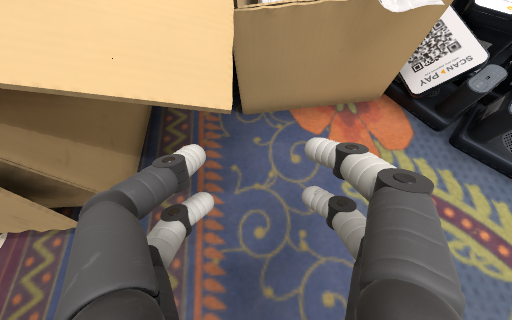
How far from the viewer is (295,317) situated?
240 millimetres

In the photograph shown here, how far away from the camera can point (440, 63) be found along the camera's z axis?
0.306 meters

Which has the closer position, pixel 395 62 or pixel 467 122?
pixel 395 62

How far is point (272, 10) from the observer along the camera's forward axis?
212 mm

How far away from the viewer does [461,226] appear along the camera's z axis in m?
0.276

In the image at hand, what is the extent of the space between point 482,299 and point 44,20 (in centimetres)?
49.3

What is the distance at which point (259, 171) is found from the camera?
321 millimetres

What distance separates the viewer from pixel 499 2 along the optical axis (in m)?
0.285

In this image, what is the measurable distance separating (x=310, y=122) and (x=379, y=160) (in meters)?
0.280

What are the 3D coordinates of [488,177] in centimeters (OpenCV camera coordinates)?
(35.9, 2.7, 30.3)

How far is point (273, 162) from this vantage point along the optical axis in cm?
32.7

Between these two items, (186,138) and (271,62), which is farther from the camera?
(186,138)

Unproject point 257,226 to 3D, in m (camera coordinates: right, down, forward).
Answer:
(0.002, 0.097, 0.286)

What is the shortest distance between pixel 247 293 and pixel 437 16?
0.417m

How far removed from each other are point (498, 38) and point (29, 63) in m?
0.545

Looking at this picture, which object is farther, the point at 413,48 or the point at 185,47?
the point at 413,48

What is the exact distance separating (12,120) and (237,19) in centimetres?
22.7

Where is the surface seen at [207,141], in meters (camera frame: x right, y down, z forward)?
(-0.086, -0.033, 0.348)

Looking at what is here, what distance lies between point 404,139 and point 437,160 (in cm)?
5.7

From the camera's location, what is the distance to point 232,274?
0.262m

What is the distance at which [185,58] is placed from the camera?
13.2 centimetres

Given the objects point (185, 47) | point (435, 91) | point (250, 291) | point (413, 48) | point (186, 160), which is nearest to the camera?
point (186, 160)

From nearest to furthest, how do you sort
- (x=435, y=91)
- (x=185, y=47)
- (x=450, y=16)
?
(x=185, y=47)
(x=450, y=16)
(x=435, y=91)
